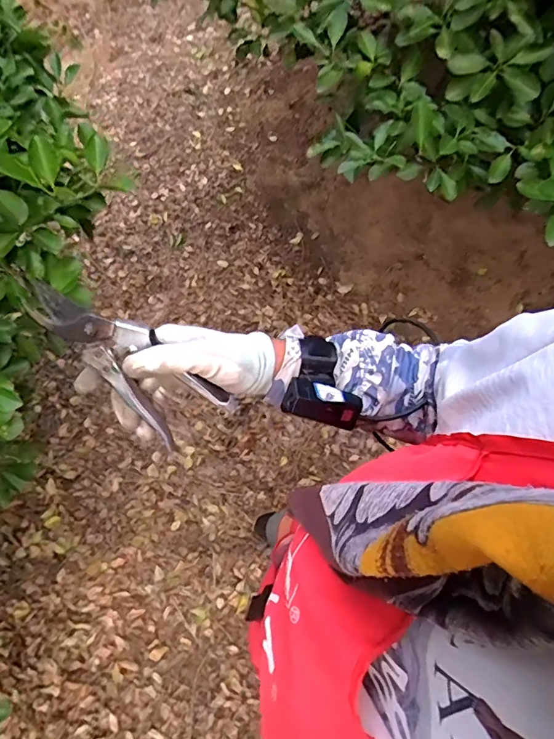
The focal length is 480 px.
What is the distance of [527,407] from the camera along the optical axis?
0.825ft

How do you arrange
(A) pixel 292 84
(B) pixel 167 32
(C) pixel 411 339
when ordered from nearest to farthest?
(C) pixel 411 339 → (A) pixel 292 84 → (B) pixel 167 32

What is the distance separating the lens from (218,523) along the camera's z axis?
138.2 cm

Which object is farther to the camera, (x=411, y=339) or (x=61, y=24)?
(x=61, y=24)

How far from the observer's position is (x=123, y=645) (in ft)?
3.985

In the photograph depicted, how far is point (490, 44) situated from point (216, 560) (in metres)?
1.242

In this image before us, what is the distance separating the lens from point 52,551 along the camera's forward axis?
1302 millimetres

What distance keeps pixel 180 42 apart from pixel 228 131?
0.649 m

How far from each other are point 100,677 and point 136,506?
41.4 centimetres

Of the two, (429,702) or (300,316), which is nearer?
(429,702)

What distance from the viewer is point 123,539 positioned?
4.361 feet

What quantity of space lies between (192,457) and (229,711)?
64.8cm

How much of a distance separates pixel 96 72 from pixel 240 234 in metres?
1.089

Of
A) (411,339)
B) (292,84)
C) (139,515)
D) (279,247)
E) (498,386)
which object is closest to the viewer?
(498,386)

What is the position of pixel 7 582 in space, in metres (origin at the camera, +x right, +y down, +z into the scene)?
(-0.693, 0.546, 1.240)

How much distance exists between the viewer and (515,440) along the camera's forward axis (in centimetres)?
25.0

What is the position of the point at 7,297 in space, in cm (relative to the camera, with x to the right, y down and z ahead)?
(-31.4, -8.4, 56.3)

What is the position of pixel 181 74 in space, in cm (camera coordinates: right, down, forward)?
(-42.0, -130.1, 213.4)

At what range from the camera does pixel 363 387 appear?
0.449 metres

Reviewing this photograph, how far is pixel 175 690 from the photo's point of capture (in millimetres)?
1181

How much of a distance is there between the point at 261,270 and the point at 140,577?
105.7cm

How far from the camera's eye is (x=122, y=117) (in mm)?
2044

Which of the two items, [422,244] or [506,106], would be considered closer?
[506,106]
